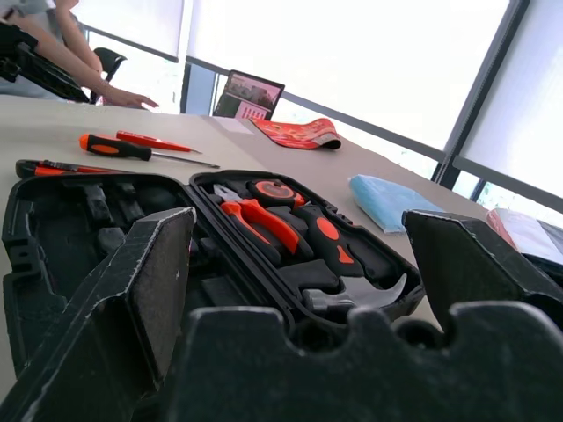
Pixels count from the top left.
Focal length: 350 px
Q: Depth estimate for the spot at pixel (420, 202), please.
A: about 55.8 cm
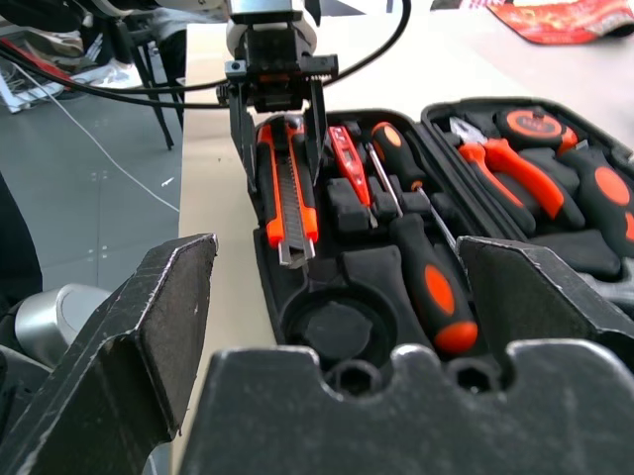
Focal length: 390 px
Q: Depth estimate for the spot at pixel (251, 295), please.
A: about 24.0 cm
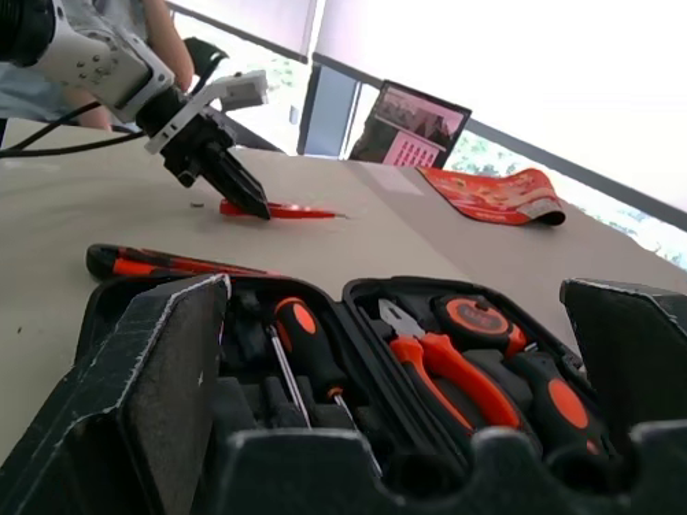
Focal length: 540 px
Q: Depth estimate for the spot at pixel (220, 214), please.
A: about 49.4 cm
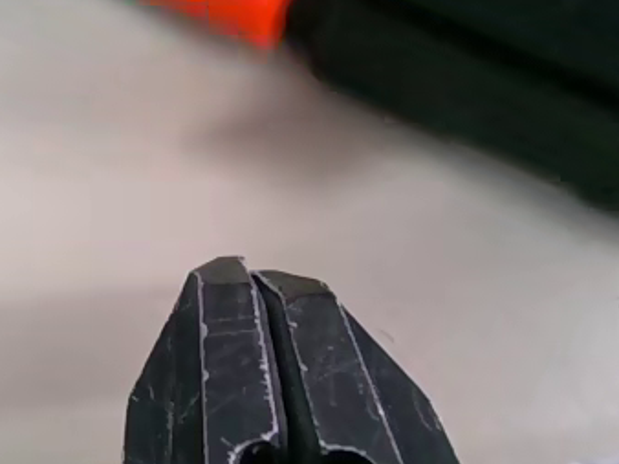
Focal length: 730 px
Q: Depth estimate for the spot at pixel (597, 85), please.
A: about 14.2 cm
